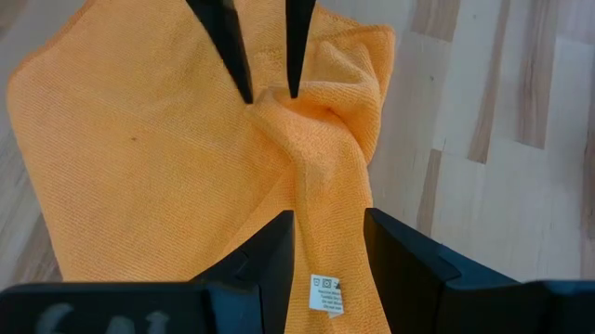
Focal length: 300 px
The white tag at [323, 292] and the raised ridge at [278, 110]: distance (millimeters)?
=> 120 mm.
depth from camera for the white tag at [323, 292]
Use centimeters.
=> 19.4 cm.
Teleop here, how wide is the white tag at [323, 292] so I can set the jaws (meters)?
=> 0.021 m.
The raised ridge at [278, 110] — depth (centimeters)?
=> 18.3 cm.
